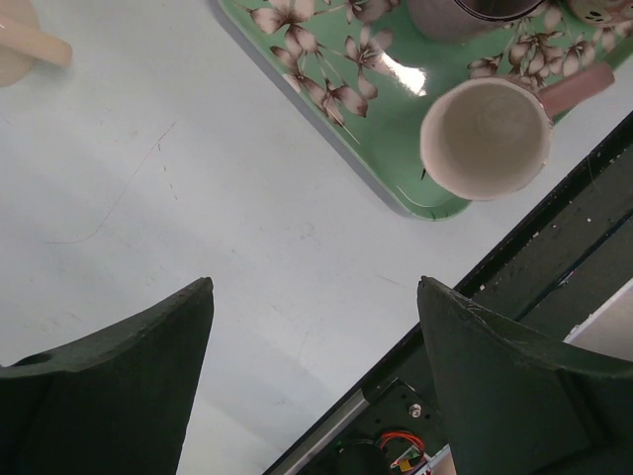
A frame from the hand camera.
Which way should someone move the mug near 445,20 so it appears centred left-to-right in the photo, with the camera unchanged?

Left.

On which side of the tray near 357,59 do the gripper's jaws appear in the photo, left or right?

Left.

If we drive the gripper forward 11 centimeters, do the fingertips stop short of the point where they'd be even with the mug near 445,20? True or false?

True.

